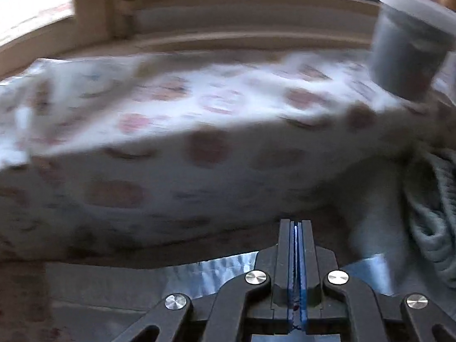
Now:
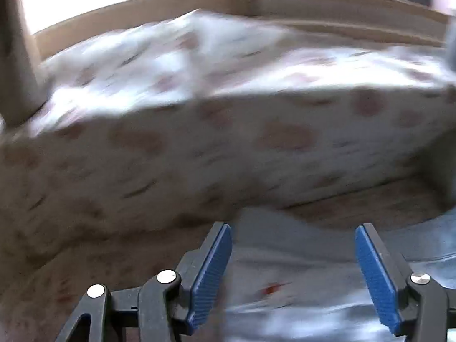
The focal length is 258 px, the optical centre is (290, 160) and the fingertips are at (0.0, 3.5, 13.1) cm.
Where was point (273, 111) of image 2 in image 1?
[98, 166]
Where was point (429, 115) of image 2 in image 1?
[318, 149]
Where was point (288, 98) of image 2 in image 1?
[110, 152]
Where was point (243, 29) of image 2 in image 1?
[98, 65]
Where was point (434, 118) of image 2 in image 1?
[331, 151]
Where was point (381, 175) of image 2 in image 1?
[271, 211]
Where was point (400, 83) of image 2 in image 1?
[263, 116]
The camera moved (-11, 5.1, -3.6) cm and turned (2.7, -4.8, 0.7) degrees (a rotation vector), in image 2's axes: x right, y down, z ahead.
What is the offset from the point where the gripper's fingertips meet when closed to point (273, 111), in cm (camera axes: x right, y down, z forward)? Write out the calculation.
In image 1: (98, 166)
Lens distortion: too large to triangulate
Estimated depth ≈ 19.6 cm
Right of the camera = (x − centre x) × depth / focal length = (273 − 290) × 19.6 / 258 = -1.3 cm
Down from the camera = (y − centre y) × depth / focal length = (111 − 160) × 19.6 / 258 = -3.7 cm
Offset = (right, down, depth) − fingertips = (-1.3, -3.7, 19.6) − (0.0, 3.5, 13.1) = (-1.3, -7.2, 6.5) cm
Between the fingers? no
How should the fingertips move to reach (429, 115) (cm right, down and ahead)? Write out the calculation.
In image 1: (318, 149)
Lens distortion: too large to triangulate
Estimated depth ≈ 26.3 cm
Right of the camera ≈ 16.0 cm
Down from the camera ≈ -5.3 cm
Offset = (right, down, depth) − fingertips = (16.0, -5.3, 26.3) − (0.0, 3.5, 13.1) = (16.0, -8.8, 13.2) cm
Between the fingers? no
